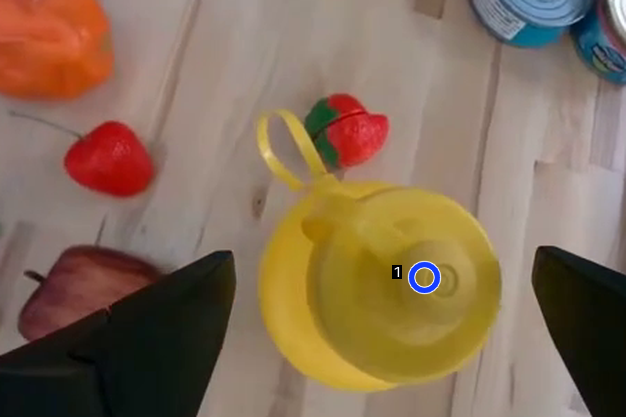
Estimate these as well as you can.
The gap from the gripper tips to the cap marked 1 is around 20 mm.
